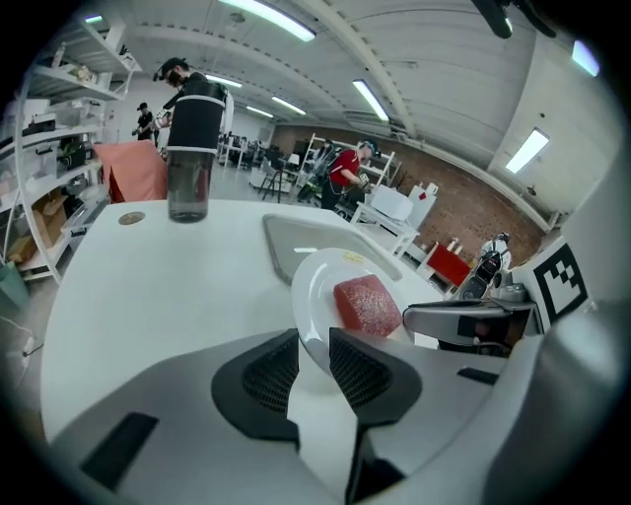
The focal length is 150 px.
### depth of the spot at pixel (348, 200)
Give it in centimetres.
368.6 cm

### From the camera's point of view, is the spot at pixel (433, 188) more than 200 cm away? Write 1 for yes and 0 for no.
1

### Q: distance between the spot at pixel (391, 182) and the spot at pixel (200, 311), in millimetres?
4332 mm

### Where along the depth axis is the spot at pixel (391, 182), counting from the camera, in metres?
3.395 m

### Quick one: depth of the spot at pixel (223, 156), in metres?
4.240 m

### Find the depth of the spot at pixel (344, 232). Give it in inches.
20.3 in

